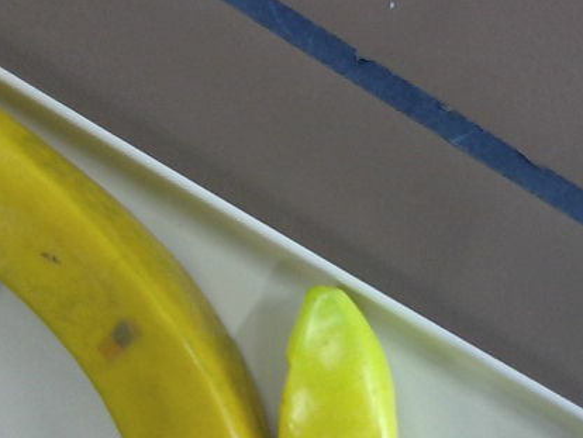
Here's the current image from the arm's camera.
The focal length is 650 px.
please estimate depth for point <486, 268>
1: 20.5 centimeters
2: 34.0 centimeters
1: 20.5 centimeters
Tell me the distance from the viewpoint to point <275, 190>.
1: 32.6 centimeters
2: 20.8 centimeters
2: 20.8 centimeters
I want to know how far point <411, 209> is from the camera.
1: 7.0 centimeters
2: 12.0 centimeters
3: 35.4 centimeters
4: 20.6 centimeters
4: 20.6 centimeters
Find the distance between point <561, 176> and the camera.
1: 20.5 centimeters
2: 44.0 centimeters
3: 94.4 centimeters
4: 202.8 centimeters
1: 20.5 centimeters
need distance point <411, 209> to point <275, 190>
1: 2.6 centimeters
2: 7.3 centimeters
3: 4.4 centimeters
3: 4.4 centimeters
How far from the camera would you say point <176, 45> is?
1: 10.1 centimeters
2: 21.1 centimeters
2: 21.1 centimeters
